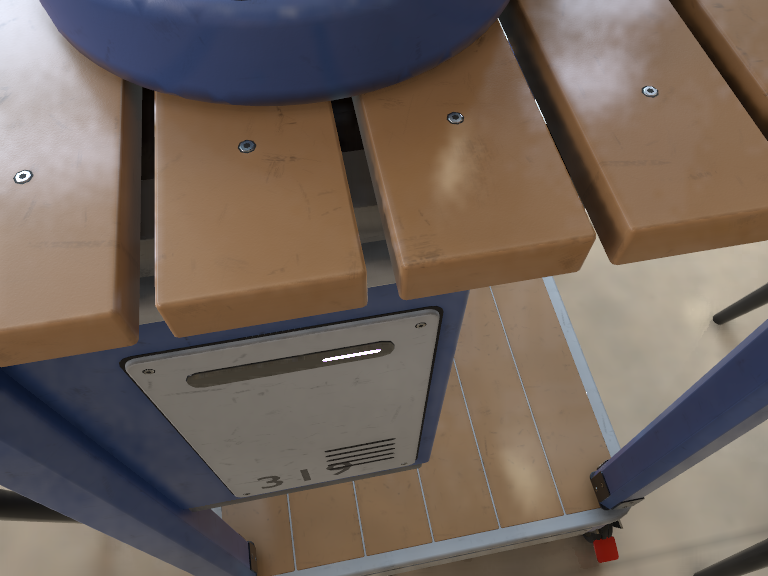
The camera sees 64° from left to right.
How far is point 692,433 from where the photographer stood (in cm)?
55.8

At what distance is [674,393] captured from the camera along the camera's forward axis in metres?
1.050

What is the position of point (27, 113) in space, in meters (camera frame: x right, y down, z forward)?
(-0.120, -0.059, 0.209)

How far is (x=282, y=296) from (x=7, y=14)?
16.8 centimetres

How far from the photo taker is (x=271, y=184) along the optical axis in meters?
0.193

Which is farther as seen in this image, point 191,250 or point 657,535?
point 657,535

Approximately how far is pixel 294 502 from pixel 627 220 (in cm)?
70.6

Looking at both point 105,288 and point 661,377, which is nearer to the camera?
point 105,288

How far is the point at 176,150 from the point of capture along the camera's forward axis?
0.201 metres

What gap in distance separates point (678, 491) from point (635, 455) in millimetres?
370

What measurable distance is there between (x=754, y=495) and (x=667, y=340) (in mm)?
278

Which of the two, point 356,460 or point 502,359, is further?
point 502,359

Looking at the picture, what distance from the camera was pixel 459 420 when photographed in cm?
85.6

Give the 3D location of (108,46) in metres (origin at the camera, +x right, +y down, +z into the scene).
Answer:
(-0.091, -0.080, 0.204)

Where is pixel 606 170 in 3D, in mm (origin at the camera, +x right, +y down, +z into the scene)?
(71, -37, 197)

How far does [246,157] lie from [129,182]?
0.132 ft

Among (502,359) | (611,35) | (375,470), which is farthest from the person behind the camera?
(502,359)

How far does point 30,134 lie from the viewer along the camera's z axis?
0.669 feet

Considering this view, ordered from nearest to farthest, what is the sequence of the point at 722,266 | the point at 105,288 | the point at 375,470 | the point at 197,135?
the point at 105,288 → the point at 197,135 → the point at 375,470 → the point at 722,266

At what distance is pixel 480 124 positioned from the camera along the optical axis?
0.207 m

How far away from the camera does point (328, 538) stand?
77.6 cm

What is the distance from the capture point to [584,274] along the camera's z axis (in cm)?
117.3

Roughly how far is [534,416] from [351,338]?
25.31 inches
